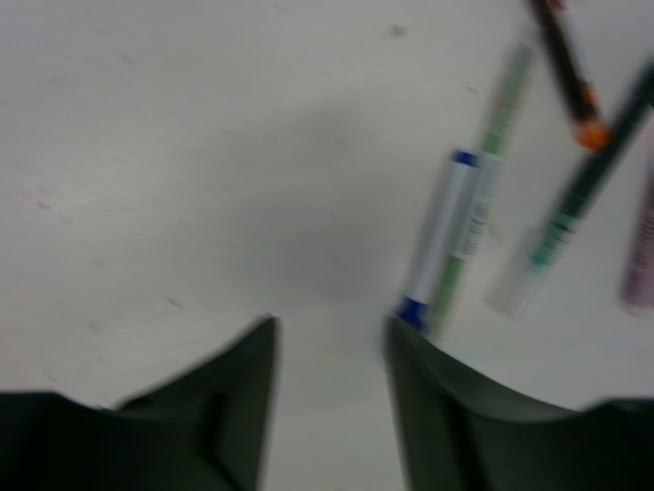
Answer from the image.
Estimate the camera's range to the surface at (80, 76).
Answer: About 6.7 inches.
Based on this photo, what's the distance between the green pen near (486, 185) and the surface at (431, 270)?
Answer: About 1.8 inches.
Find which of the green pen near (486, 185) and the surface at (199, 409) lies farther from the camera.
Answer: The green pen near (486, 185).
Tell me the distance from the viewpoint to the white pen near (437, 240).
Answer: About 7.4 inches.
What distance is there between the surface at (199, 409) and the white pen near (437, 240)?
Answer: About 5.7 inches.
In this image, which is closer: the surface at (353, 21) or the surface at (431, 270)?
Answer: The surface at (353, 21).
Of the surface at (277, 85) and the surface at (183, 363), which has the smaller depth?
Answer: The surface at (277, 85).
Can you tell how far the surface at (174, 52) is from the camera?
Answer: About 6.6 inches.
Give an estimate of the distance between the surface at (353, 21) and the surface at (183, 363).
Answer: About 7.1 inches.
